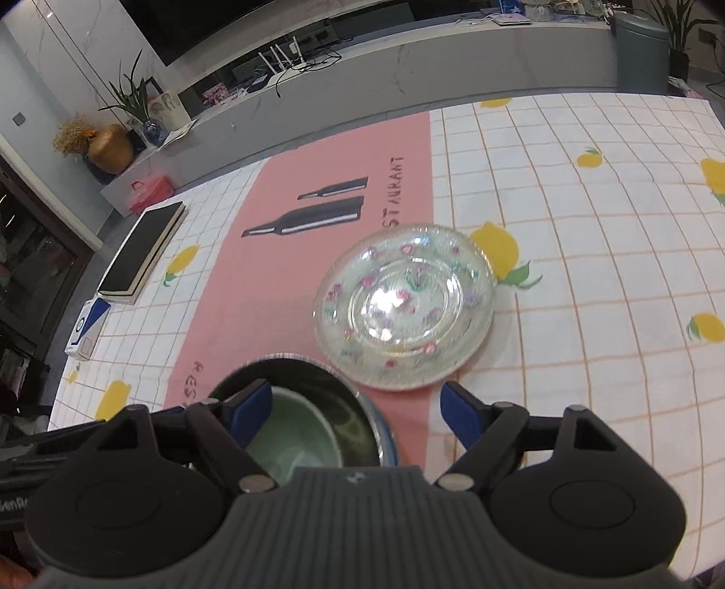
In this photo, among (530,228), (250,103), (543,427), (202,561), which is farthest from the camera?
(250,103)

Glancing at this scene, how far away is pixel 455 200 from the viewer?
0.34 m

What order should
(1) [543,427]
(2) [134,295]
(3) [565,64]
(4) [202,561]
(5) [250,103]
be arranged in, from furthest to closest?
1. (5) [250,103]
2. (3) [565,64]
3. (2) [134,295]
4. (1) [543,427]
5. (4) [202,561]

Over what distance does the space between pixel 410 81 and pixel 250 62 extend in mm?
831

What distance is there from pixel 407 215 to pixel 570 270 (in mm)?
177

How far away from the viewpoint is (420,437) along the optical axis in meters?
0.23

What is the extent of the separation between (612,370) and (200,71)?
205.0 cm

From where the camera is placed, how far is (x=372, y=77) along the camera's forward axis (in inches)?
47.22

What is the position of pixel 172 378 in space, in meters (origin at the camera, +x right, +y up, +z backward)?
(-0.218, -0.085, -0.353)

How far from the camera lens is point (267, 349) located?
0.32 metres

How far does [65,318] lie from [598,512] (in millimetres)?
2623

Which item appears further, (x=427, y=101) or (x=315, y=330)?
(x=427, y=101)

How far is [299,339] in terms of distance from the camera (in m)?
0.31

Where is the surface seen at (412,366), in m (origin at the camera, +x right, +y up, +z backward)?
(0.041, -0.045, -0.246)

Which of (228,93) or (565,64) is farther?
(228,93)

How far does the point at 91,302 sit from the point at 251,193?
38.5 cm

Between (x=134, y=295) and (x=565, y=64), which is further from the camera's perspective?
(x=565, y=64)

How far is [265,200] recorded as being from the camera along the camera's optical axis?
0.48m

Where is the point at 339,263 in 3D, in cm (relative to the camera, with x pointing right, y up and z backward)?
(-1.7, 4.1, -32.6)

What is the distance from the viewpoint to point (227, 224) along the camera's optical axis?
0.48m

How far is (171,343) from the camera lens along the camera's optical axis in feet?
1.27

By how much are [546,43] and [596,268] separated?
134.7 cm

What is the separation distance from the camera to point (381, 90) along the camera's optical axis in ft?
4.10
